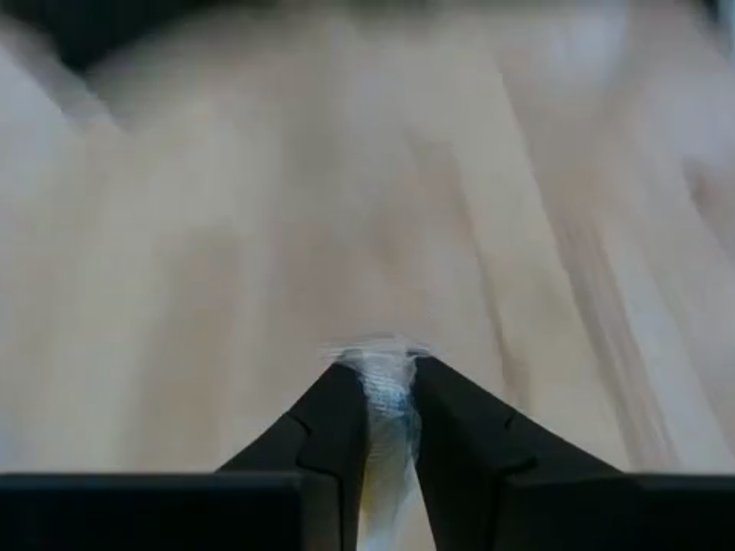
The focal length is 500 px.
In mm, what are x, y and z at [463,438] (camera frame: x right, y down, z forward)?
(13, 23, 69)

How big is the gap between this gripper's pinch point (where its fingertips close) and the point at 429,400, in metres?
0.03

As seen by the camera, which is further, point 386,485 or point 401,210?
point 401,210

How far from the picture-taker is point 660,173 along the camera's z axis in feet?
1.02

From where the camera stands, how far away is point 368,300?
258 mm

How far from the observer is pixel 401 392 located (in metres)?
0.10

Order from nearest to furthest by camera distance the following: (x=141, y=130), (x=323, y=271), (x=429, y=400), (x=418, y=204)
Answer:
(x=429, y=400) < (x=323, y=271) < (x=418, y=204) < (x=141, y=130)

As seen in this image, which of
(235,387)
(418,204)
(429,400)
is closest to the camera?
(429,400)

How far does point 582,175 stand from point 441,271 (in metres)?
0.12

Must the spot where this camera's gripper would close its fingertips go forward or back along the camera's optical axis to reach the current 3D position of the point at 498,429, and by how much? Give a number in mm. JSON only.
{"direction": "back", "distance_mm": 40}

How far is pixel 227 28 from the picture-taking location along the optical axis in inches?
15.79

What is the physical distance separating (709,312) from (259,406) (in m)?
0.23

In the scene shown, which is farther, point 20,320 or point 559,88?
point 559,88

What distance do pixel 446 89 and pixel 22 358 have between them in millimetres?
311

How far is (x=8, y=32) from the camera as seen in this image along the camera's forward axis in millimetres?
399

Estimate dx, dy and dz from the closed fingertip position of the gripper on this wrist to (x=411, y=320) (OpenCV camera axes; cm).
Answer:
(1.9, 0.3, 14.3)

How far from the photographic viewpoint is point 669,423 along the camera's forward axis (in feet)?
0.74

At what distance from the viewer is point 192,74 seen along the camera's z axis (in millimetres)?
367

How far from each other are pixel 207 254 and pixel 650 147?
0.922 ft

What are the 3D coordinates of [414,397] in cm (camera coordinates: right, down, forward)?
(0.9, 2.3, 9.4)

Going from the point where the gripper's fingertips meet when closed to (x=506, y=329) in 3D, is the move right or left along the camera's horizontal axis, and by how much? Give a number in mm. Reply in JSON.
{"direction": "right", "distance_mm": 65}

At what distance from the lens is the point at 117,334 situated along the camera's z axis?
9.66 inches

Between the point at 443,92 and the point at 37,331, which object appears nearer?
the point at 37,331

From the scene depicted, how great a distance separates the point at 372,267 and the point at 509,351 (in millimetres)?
82

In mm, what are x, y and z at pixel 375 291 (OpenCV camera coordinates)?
(4, 9, 262)

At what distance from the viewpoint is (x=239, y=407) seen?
225 mm

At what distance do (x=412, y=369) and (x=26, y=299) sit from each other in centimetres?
25.1
